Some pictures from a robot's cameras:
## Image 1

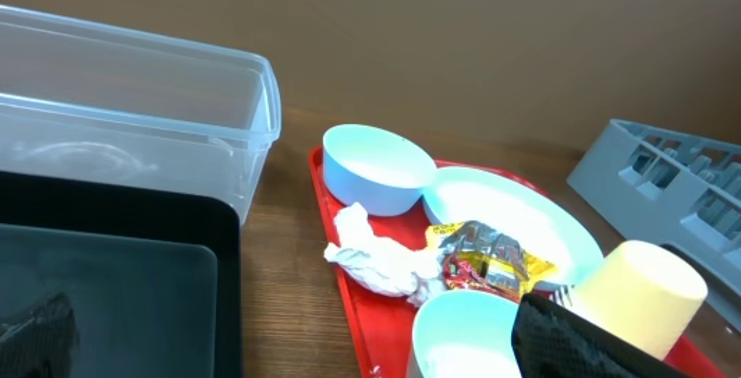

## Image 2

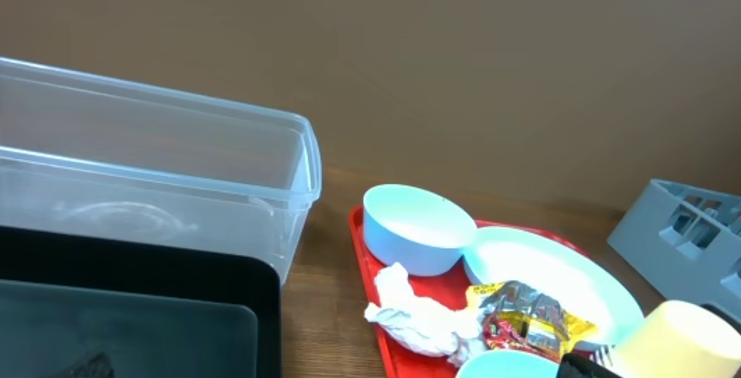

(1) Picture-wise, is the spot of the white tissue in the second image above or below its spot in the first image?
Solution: Below
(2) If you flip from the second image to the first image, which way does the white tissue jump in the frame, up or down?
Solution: Up
